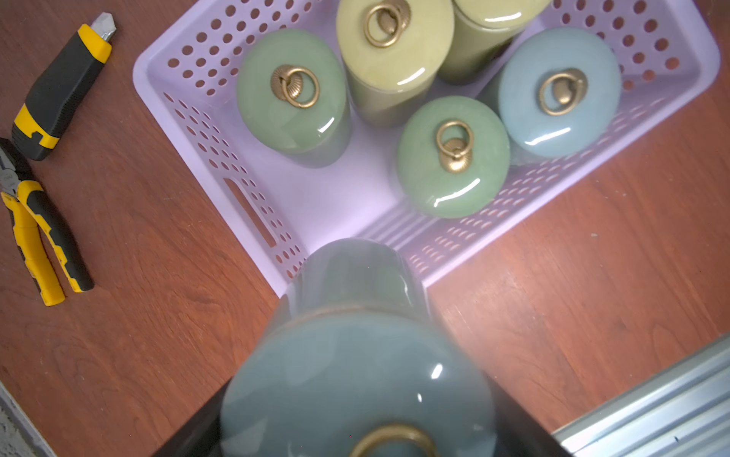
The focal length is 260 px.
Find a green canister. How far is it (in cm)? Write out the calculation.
Position in the image: (452, 162)
Edge pixels: (397, 157), (509, 157)
Size in pixels = 509 - 397 = 112 px
True size ≈ 7.8 cm
Distance = focal length * true size / size in pixels = 260 * 7.8 / 112 = 18.1 cm
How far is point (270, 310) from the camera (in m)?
0.289
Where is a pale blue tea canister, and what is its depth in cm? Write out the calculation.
Position in the image: (553, 92)
Edge pixels: (526, 40), (584, 148)
Size in pixels = sqrt((584 - 526)^2 + (148 - 40)^2) = 123 px
True size ≈ 7.9 cm
Distance = focal length * true size / size in pixels = 260 * 7.9 / 123 = 16.7 cm
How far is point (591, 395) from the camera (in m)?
0.279
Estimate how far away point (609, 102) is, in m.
0.168
